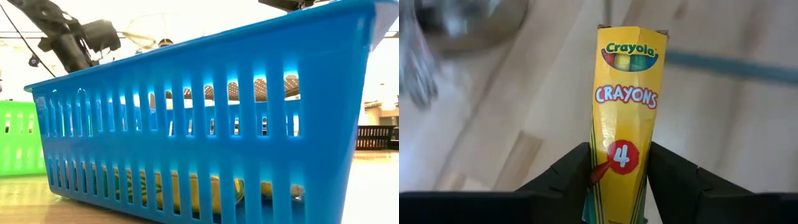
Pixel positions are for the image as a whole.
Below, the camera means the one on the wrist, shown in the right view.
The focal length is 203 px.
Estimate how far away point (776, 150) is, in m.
0.164
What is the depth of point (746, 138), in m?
0.167
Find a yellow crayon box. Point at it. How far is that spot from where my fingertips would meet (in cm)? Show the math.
Where the fingertips would meet: pixel (619, 149), depth ≈ 11.0 cm
Yellow crayon box: pixel (626, 118), depth ≈ 8.8 cm
Ahead = object depth - fingertip depth = 8.8 - 11.0 = -2.2 cm
Right of the fingertips ≈ 0.1 cm
Down from the fingertips ≈ -1.7 cm
Straight-line distance = √(ahead² + right² + down²) = √((-2.2)² + 0.1² + (-1.7)²) = 2.8 cm
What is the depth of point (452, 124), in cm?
17.9
